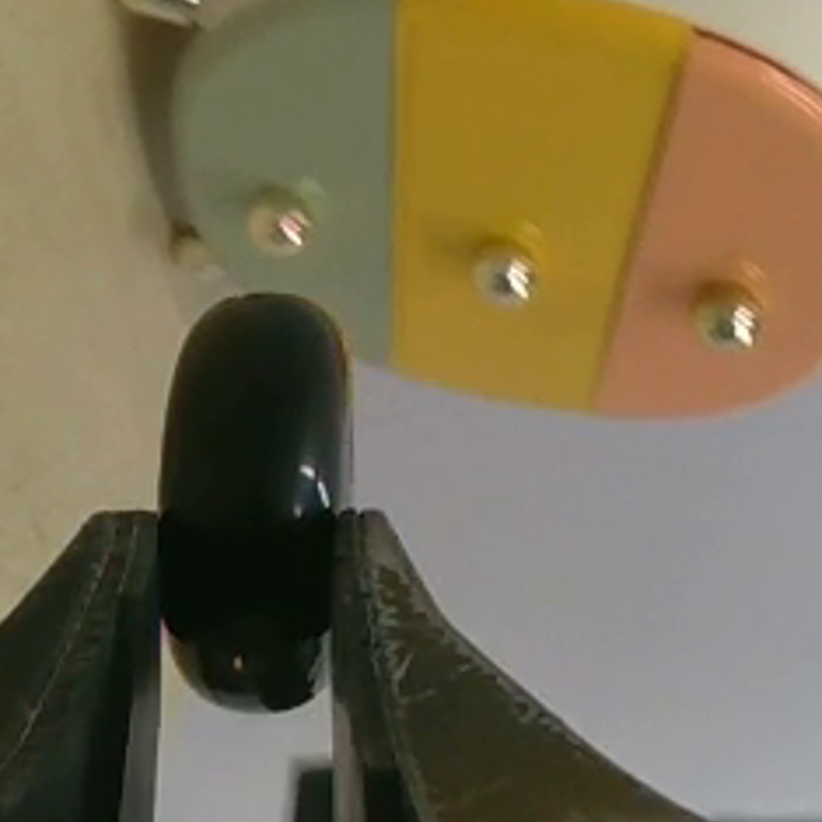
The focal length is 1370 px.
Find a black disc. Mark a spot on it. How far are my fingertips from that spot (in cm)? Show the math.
Where the fingertips would meet: pixel (243, 538), depth ≈ 14.8 cm
Black disc: pixel (257, 393), depth ≈ 14.6 cm
Ahead = object depth - fingertip depth = 14.6 - 14.8 = -0.2 cm
Right of the fingertips ≈ 0.2 cm
Down from the fingertips ≈ -1.6 cm
Straight-line distance = sqrt(ahead^2 + right^2 + down^2) = sqrt((-0.2)^2 + 0.2^2 + (-1.6)^2) = 1.6 cm
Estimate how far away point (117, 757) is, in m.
0.11
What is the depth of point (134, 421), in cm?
55.8
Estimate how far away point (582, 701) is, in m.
0.78
